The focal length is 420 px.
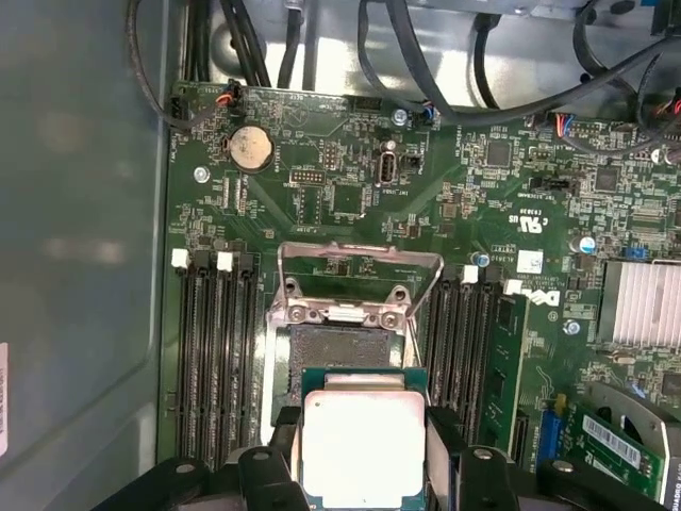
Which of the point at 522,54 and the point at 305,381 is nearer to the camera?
the point at 305,381

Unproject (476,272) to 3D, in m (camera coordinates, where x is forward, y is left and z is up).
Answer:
(0.203, -0.066, -0.005)

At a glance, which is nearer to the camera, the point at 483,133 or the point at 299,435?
the point at 299,435

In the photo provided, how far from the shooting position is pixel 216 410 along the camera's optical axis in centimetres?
21.7

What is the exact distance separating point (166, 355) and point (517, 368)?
17.1 centimetres

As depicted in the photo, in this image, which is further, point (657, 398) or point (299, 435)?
point (657, 398)

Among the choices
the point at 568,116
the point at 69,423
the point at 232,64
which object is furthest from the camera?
the point at 232,64

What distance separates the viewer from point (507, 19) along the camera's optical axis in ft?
0.726

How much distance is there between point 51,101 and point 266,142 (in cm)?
9.6

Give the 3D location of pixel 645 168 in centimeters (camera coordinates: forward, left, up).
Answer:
(21.8, -16.1, 4.9)

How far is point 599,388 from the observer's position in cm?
19.5

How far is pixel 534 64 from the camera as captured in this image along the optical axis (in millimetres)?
224

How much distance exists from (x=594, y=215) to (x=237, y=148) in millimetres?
186

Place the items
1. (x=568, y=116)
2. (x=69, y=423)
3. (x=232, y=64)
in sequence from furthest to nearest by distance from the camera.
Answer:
(x=232, y=64)
(x=568, y=116)
(x=69, y=423)

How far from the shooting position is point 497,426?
20.5 cm

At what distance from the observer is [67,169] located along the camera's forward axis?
0.430ft

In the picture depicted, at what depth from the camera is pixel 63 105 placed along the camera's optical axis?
0.414 feet

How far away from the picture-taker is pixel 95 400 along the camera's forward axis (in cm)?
15.8

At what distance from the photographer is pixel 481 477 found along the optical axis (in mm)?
99

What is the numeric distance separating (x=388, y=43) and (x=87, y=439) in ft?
0.745

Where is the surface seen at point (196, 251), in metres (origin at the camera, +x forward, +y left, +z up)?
(0.194, 0.066, 0.005)

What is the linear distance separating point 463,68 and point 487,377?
16.3 centimetres

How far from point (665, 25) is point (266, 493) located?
21.6 centimetres
